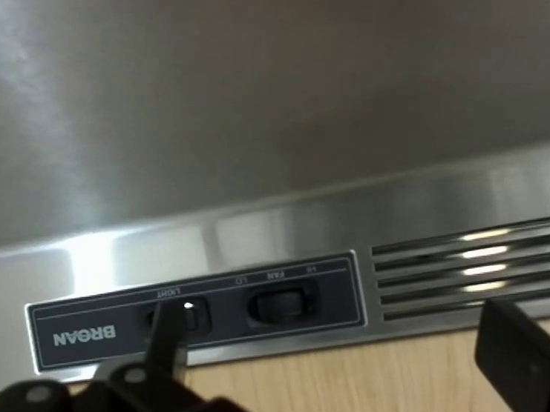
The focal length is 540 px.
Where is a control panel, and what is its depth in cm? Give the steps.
Pixel: (231, 316)
Edge pixels: (31, 337), (360, 288)
Size in the image = sqrt((360 - 31)^2 + (337 - 288)^2) = 333 px
Physical size ≈ 14.5 cm
Distance = focal length * physical size / size in the image = 540 * 14.5 / 333 = 23.5 cm
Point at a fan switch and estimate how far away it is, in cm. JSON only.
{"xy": [281, 304], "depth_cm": 21.7}
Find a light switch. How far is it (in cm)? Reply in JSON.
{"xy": [198, 316], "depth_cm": 22.9}
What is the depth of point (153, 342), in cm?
13.0
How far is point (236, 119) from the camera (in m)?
0.169
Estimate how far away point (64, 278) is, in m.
0.239
